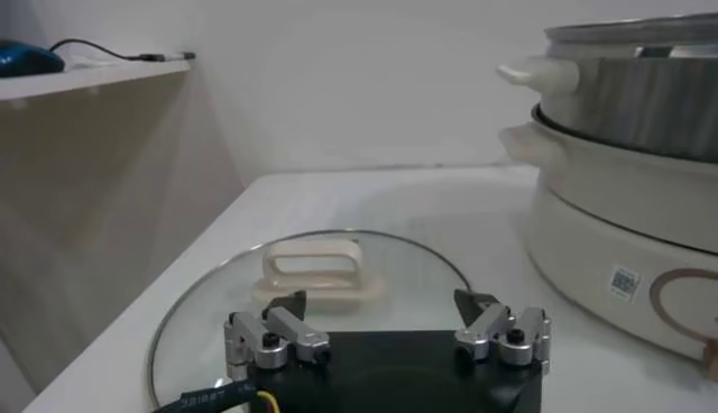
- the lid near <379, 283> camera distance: 13 inches
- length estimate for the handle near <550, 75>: 3 inches
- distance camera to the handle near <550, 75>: 11 inches
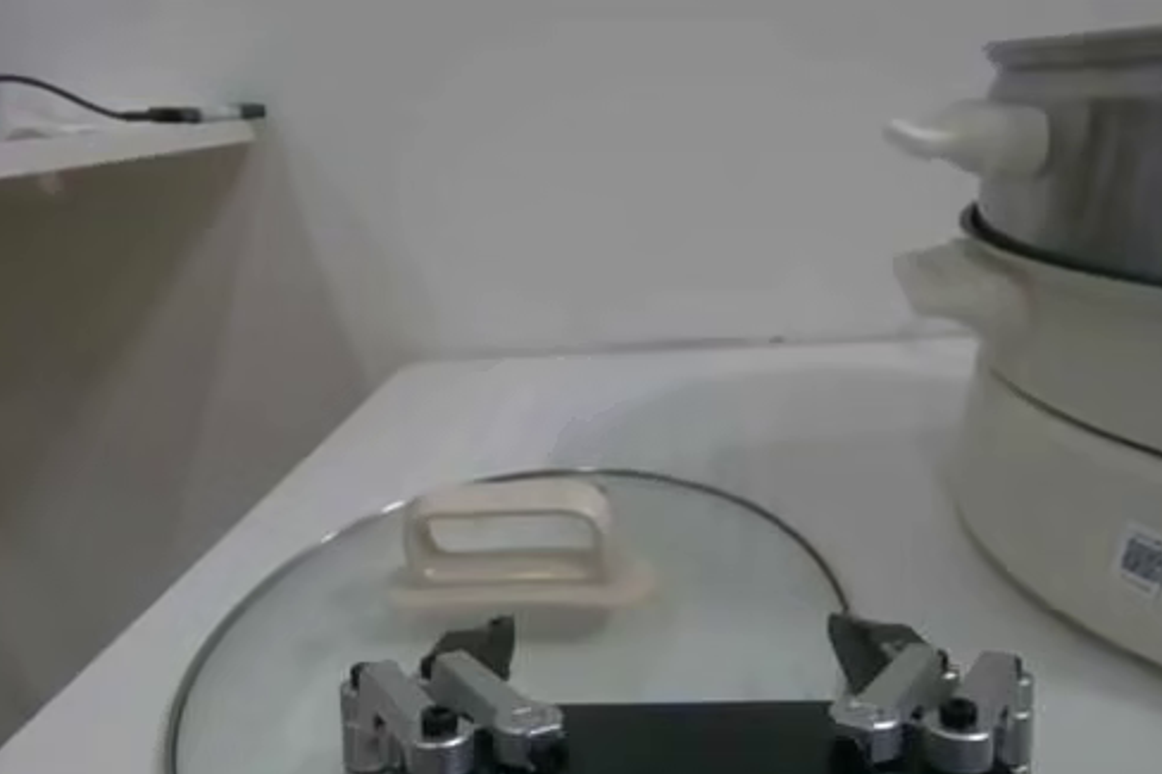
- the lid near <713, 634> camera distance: 13 inches
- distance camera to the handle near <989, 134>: 11 inches
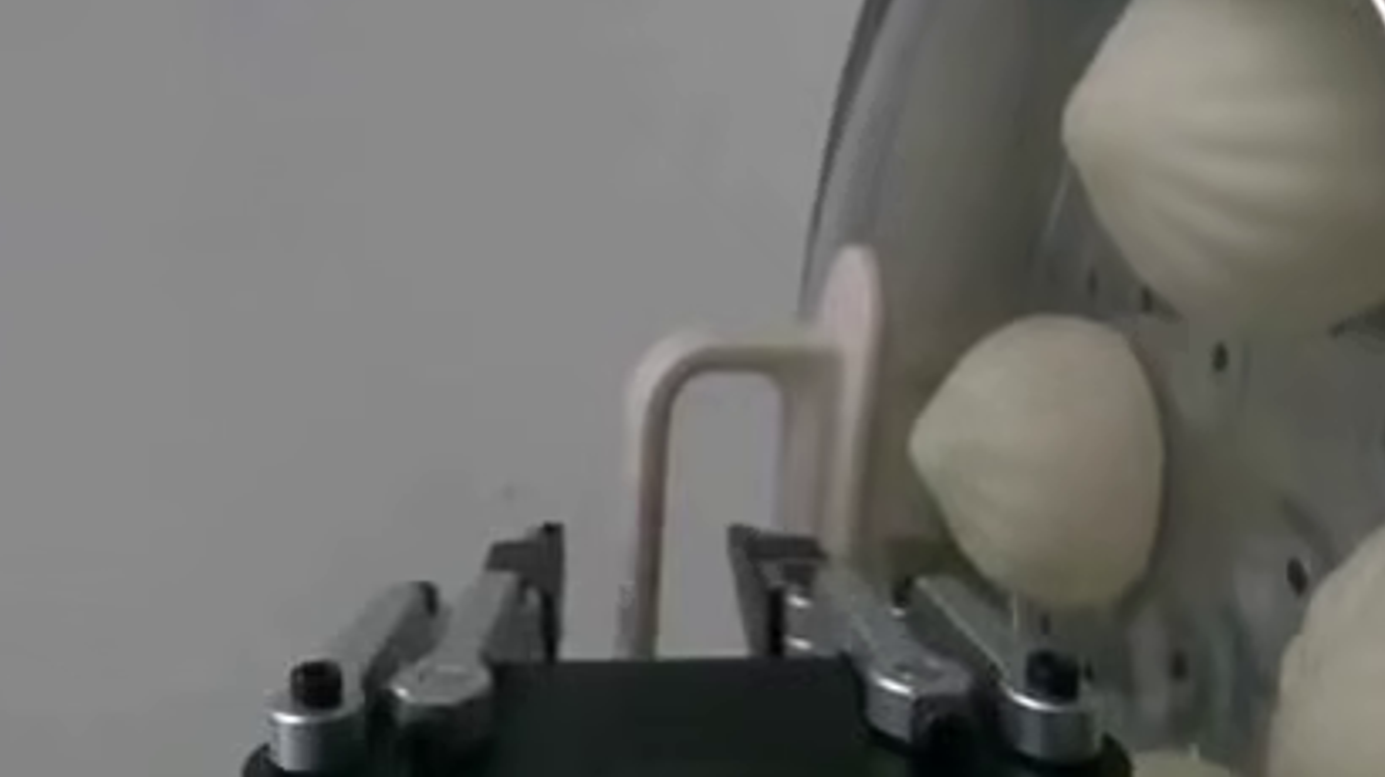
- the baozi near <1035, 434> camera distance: 11 inches
